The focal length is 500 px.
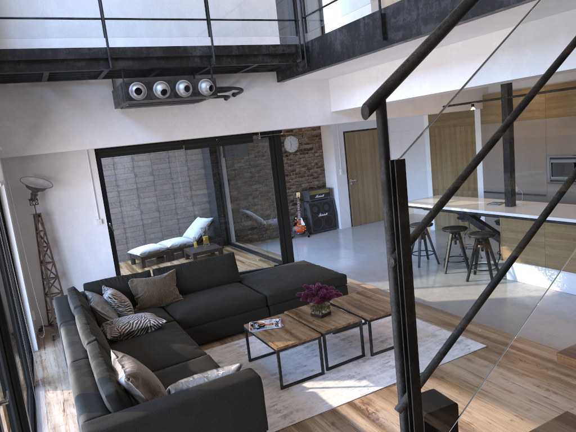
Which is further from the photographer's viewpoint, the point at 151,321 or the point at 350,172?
the point at 350,172

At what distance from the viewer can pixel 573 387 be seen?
350 cm

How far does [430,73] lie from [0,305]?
4490 mm

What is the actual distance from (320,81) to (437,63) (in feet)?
6.82

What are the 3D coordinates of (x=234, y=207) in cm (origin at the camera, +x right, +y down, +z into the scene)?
(-79, -24, 732)

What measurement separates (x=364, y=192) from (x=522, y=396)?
8.08 meters

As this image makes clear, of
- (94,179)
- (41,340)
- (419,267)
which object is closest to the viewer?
(419,267)

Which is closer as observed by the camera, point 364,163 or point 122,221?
point 122,221

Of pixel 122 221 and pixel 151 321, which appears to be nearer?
pixel 151 321

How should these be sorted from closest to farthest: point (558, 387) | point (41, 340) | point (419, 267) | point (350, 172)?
point (419, 267)
point (558, 387)
point (41, 340)
point (350, 172)

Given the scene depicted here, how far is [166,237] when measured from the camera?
720 cm

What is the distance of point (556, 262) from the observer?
1386mm

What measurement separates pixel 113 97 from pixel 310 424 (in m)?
4.18

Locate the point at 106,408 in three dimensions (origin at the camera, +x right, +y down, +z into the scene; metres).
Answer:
(-1.01, 1.02, 2.77)

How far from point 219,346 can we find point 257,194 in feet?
9.76

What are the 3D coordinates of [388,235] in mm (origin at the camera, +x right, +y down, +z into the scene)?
(231, 28, 1150)

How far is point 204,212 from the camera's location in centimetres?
725

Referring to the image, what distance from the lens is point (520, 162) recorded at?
128cm

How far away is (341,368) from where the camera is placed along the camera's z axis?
13.6 feet

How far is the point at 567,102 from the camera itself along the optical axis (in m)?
1.34

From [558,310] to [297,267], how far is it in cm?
290

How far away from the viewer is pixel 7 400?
202 cm

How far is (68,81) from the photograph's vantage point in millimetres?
5457
